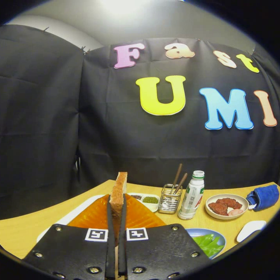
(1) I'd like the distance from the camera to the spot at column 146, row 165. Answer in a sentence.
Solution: From where the picture was taken, the spot at column 146, row 165 is about 0.79 meters away.
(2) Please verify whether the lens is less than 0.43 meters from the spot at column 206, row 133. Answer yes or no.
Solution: no
